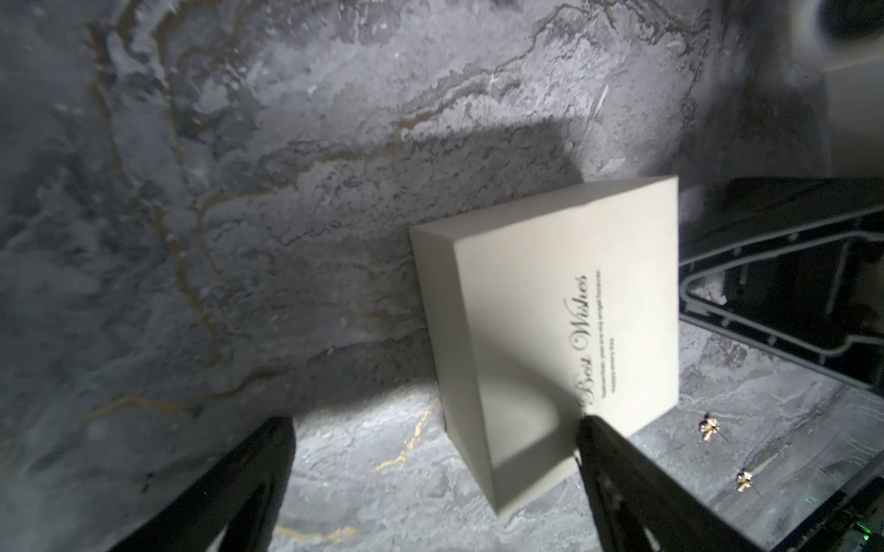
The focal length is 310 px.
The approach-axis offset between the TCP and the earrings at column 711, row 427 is 65 millimetres.
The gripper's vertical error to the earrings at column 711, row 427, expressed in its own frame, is 85 millimetres down.
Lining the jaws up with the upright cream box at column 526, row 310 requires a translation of 23 millimetres right and 41 millimetres up.
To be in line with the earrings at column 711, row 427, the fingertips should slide 171 millimetres right.
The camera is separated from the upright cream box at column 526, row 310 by 80 millimetres.
